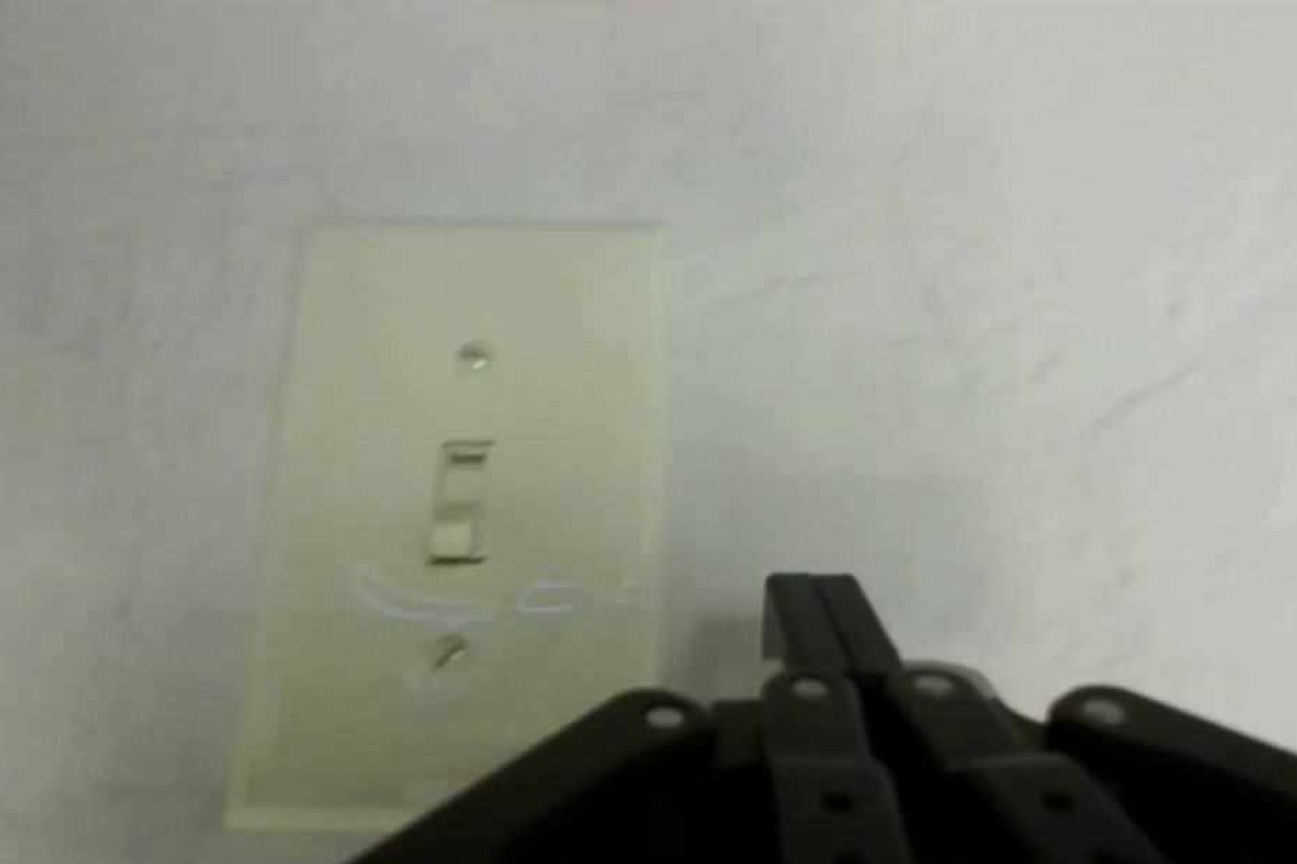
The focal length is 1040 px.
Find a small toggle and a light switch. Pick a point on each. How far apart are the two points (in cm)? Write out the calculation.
Small toggle: at (455, 537), depth ≈ 20.7 cm
Light switch: at (558, 311), depth ≈ 21.7 cm
Offset across the image ≈ 5.1 cm
Depth offset = 21.7 - 20.7 = 1.0 cm
Straight-line distance = √(offset across the image² + depth offset²) = √(5.1² + 1.0²) = 5.2 cm
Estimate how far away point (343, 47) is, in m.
0.232
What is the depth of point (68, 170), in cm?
22.7
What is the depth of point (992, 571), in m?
0.205
